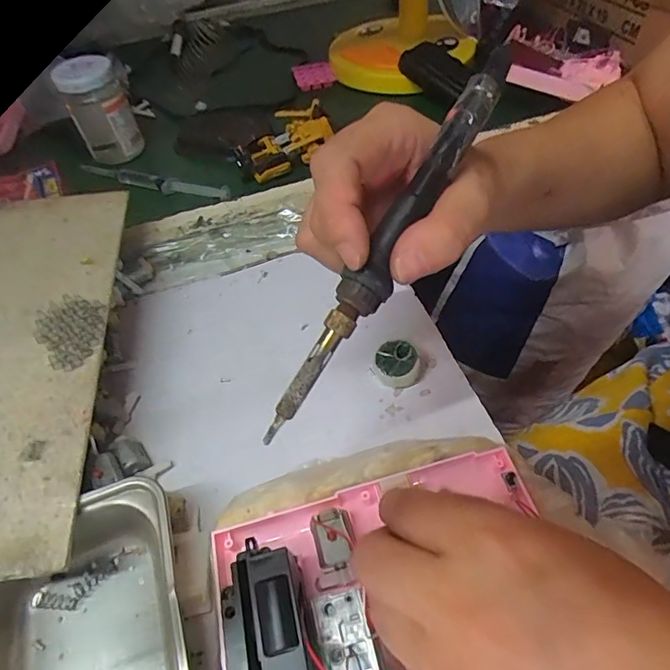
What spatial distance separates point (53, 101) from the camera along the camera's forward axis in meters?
0.55

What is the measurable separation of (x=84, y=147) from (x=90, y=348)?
1.091ft

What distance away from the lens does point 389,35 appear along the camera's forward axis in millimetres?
656

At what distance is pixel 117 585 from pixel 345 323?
0.684 ft

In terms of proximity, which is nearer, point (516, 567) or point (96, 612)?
point (516, 567)

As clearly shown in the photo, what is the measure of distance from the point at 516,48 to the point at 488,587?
0.59m

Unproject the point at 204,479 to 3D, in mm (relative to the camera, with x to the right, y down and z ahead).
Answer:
(-86, 95, 302)

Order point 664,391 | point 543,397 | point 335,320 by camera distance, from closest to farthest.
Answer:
1. point 335,320
2. point 664,391
3. point 543,397

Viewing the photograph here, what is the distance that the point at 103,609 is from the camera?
257 mm

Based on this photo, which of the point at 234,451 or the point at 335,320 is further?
the point at 234,451

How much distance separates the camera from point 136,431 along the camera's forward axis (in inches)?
12.84

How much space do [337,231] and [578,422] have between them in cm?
29.8

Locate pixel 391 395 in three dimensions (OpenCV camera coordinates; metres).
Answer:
(0.040, 0.043, 0.325)

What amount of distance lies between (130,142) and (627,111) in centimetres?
48.2

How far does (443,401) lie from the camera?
0.32m

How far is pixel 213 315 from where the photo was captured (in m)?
0.39

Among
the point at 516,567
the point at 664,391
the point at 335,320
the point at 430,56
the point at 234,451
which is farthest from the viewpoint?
the point at 430,56

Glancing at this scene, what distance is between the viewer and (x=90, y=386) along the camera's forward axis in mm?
293

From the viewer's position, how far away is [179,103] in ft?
1.92

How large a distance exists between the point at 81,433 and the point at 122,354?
0.10 m

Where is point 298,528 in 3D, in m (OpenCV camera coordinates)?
(-0.019, 0.103, 0.245)

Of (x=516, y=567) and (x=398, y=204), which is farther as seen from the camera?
(x=398, y=204)

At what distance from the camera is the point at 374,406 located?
12.67 inches
